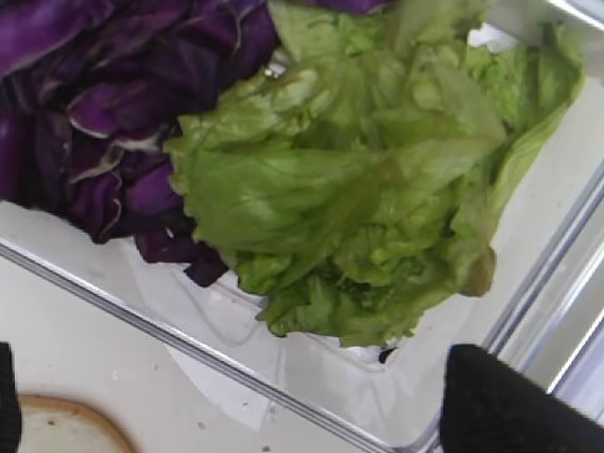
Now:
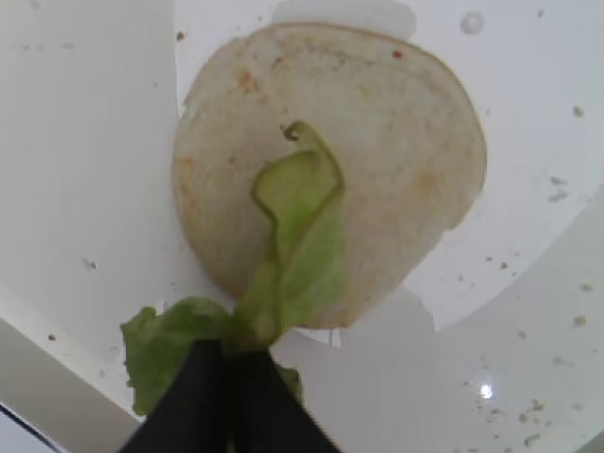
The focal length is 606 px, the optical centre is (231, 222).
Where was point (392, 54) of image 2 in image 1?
[51, 418]
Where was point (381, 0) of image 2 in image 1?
[47, 370]
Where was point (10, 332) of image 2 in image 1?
out of view
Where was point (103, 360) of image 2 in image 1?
out of view
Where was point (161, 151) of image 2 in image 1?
out of view
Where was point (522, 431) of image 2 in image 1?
out of view
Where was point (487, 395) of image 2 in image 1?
out of view
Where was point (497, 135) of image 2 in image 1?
[152, 447]
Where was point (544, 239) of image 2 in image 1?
out of view
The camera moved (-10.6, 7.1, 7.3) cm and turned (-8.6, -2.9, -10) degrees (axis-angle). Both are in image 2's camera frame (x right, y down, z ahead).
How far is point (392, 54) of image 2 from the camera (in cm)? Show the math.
Same point in image 1: (51, 418)
Lens distortion: small
Corrected for the turn = (51, 418) rotated by (8.6, 2.9, 10) degrees = (67, 290)
Shift in x = 67 − 392 = -325 px
Pixels from centre = 67 − 231 = -164 px
Depth = (focal length × move right − pixels from centre × move ahead) ÷ shift = (606 × (-10.6) − (-164) × 7.3) ÷ (-325) = (-6423.6 − (-1197.2)) ÷ (-325) = -5226.4 ÷ (-325) = 16.1 cm
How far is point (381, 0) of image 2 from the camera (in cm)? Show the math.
Same point in image 1: (47, 370)
Lens distortion: small
Corrected for the turn = (47, 370) rotated by (8.6, 2.9, 10) degrees = (69, 245)
Shift in x = 69 − 381 = -312 px
Pixels from centre = 69 − 231 = -162 px
Depth = (focal length × move right − pixels from centre × move ahead) ÷ shift = (606 × (-10.6) − (-162) × 7.3) ÷ (-312) = (-6423.6 − (-1182.6)) ÷ (-312) = -5241 ÷ (-312) = 16.8 cm
